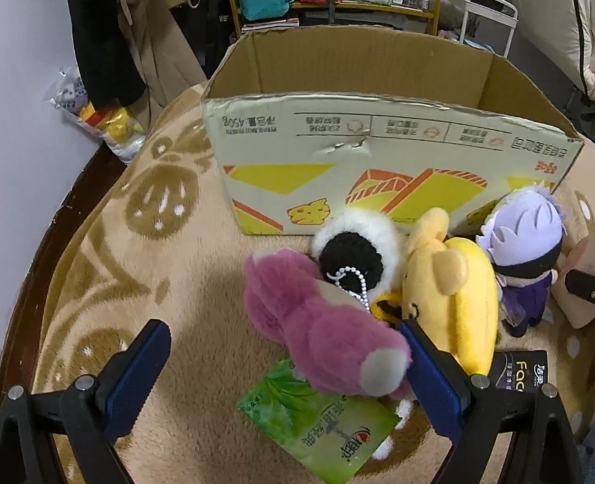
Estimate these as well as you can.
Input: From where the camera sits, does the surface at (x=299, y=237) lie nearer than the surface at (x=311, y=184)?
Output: No
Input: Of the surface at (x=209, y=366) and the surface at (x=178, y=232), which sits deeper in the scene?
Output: The surface at (x=178, y=232)
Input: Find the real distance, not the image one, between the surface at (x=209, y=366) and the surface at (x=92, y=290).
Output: Approx. 14.4 cm
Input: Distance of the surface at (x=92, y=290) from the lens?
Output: Approx. 21.1 cm
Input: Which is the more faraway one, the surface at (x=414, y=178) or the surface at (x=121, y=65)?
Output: The surface at (x=121, y=65)
